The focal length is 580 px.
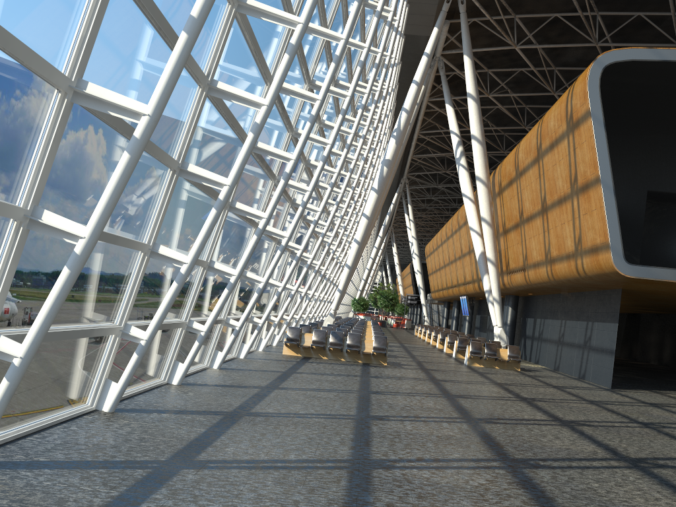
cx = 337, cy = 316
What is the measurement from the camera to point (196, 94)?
24.2 feet

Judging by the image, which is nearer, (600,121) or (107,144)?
(107,144)

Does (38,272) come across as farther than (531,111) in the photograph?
No

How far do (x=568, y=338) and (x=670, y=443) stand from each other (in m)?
12.7

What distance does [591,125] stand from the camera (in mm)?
13945

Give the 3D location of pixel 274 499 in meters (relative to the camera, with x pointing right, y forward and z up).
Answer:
(-0.53, 4.89, -1.54)

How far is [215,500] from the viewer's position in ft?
15.5

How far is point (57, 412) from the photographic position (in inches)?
267

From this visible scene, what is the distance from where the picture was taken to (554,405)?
12626 mm

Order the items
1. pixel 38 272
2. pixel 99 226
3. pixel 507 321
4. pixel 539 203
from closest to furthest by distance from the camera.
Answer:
pixel 99 226, pixel 38 272, pixel 539 203, pixel 507 321

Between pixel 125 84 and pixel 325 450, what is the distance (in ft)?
14.4

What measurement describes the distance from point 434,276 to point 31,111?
46.8 metres

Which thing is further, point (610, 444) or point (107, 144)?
point (610, 444)

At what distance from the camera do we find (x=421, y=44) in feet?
88.2

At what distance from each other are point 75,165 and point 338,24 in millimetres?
10309

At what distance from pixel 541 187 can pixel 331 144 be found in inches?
337

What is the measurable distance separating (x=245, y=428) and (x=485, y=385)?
9044mm

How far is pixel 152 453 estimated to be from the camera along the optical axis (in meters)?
5.89

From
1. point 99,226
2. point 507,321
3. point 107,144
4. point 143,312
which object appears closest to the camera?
point 99,226

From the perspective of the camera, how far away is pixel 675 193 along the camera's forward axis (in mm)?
19656

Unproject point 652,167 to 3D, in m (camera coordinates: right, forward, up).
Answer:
(10.58, 19.58, 5.02)

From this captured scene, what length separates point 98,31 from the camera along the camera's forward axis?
4.85m

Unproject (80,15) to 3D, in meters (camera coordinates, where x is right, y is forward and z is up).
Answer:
(-2.07, 4.69, 2.43)
